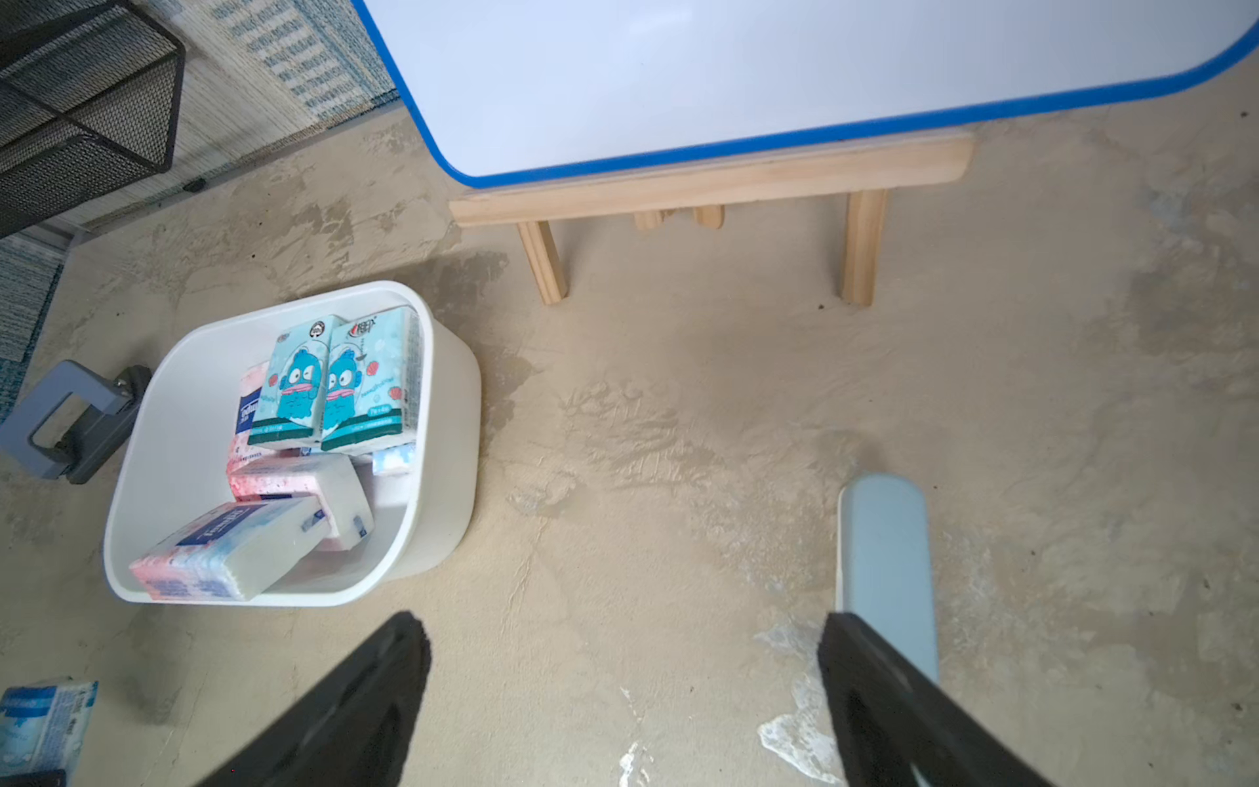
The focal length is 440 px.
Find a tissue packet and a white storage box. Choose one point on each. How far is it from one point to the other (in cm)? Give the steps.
Tissue packet: at (286, 419), depth ≈ 26.8 cm
White storage box: at (172, 482), depth ≈ 29.9 cm
Offset in the image plane ≈ 10.9 cm
Depth offset = 29.9 - 26.8 = 3.1 cm
Straight-line distance = √(offset in the image plane² + depth offset²) = √(10.9² + 3.1²) = 11.3 cm
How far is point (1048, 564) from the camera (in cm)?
18.5
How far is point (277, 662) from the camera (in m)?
0.292
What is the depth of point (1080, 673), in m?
0.173
